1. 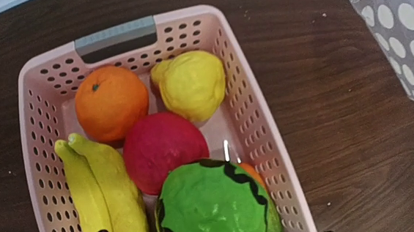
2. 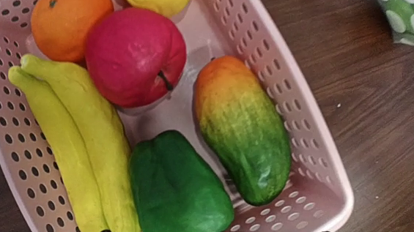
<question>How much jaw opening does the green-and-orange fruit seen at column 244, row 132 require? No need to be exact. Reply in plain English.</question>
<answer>My estimate is 56 millimeters.</answer>
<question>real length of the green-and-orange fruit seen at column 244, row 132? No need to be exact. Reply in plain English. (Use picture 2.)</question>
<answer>Around 110 millimeters, longest side.</answer>
